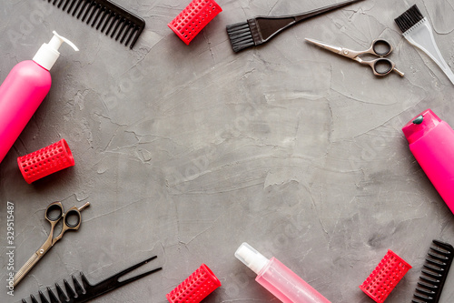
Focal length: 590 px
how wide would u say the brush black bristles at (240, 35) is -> 0.043 m
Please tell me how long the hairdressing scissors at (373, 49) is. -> 0.168 m
